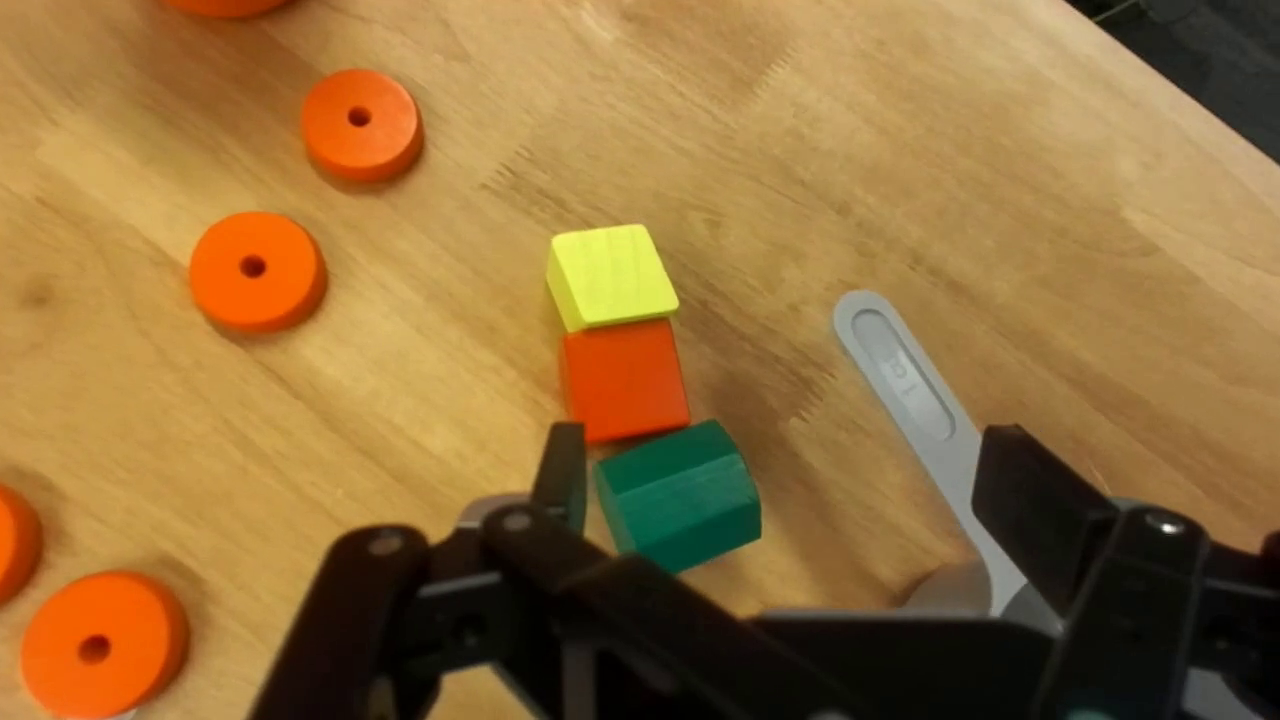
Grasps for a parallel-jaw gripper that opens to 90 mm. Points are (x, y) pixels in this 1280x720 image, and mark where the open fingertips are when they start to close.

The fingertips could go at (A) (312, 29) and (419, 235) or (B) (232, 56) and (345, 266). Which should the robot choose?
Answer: A

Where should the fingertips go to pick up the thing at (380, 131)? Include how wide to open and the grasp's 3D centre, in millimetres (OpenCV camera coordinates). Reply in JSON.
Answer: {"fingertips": [[273, 157], [453, 108]], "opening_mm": 59, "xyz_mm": [-91, -76, 241]}

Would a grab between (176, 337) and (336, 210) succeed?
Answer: Yes

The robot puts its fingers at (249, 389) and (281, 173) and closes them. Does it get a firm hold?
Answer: Yes

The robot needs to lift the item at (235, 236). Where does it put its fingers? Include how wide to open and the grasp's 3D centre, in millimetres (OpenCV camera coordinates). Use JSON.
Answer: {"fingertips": [[183, 341], [338, 215]], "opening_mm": 59, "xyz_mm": [-117, -27, 226]}

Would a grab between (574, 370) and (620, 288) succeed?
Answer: No

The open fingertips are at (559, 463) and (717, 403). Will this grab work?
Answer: Yes

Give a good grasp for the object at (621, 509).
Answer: [[541, 435], [702, 377]]

